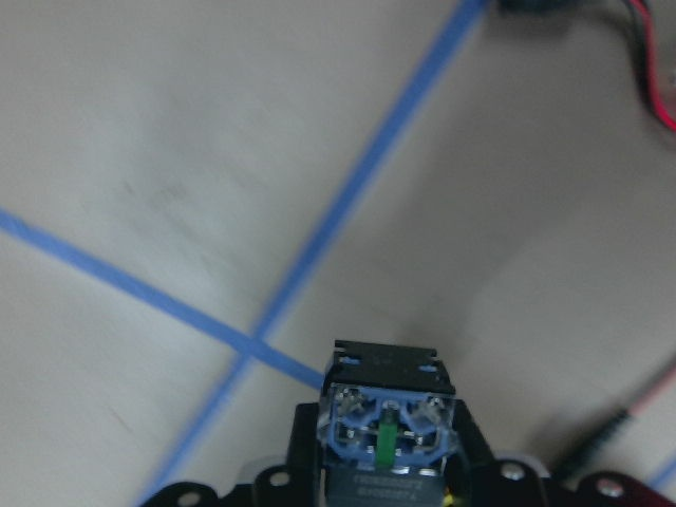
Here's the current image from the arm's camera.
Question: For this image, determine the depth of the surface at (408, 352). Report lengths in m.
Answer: 0.154 m

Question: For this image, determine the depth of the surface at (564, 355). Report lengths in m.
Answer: 0.236 m

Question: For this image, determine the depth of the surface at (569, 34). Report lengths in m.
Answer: 0.191 m

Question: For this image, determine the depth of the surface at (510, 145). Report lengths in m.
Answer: 0.204 m

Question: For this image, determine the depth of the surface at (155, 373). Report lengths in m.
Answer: 0.238 m

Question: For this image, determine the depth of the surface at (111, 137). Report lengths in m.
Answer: 0.202 m

